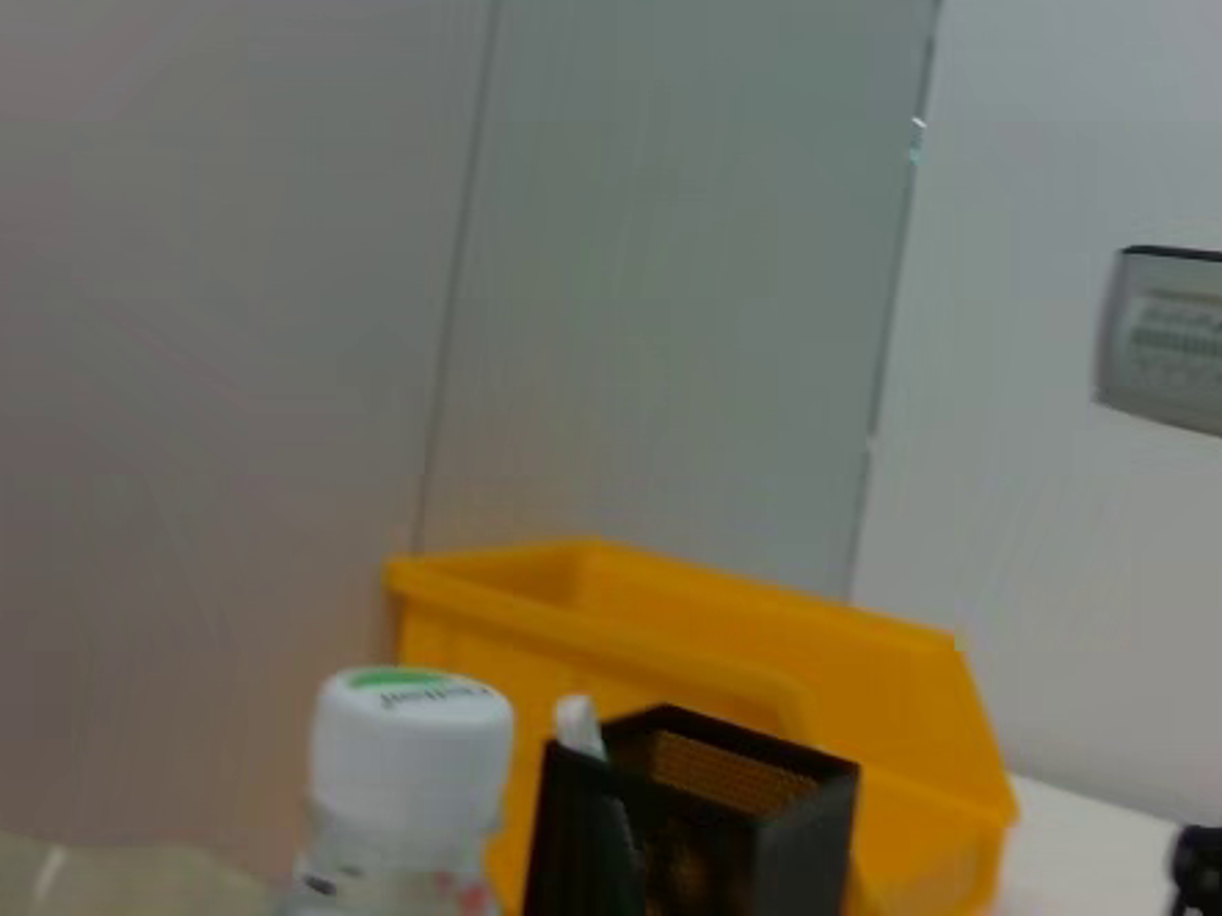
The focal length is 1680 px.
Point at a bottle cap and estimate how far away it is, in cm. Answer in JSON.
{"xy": [409, 749], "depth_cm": 25.5}
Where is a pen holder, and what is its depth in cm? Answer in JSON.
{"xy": [696, 823], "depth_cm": 46.9}
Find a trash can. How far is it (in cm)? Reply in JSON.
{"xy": [823, 658], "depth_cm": 70.2}
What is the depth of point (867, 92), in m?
0.952
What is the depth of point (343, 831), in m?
0.256
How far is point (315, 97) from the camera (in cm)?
60.5
